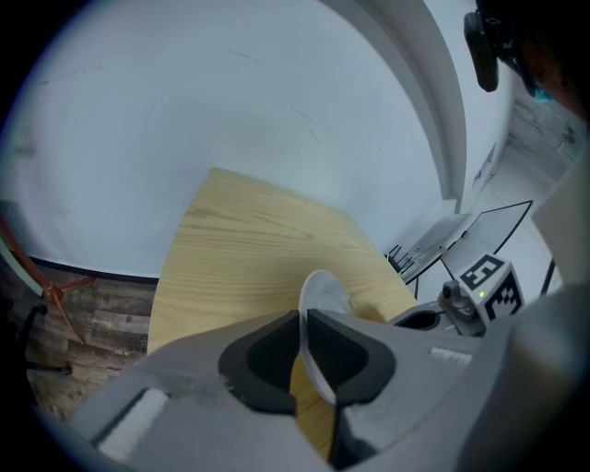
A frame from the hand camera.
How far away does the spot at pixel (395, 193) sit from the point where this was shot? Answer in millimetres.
637 millimetres, roughly.

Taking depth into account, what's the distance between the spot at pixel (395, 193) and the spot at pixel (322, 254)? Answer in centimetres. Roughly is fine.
About 66 centimetres apart.

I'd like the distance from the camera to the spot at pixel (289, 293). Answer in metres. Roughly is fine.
Roughly 0.19 metres from the viewpoint.

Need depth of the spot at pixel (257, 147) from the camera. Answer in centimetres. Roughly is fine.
Its depth is about 34 centimetres.

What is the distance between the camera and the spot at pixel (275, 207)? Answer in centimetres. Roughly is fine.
Around 33 centimetres.

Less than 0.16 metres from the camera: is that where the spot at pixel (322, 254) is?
nope

